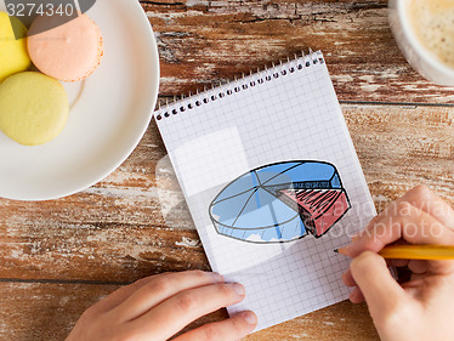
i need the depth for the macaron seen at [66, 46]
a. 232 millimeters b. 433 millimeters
b
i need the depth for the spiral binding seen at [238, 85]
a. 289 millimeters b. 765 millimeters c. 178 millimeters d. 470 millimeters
d
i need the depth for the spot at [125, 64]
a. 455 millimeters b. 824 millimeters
a
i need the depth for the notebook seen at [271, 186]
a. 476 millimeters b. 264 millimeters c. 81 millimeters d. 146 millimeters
a
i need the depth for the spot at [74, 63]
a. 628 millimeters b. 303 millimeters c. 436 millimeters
c
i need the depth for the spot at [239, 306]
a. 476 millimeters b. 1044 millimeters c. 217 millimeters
a
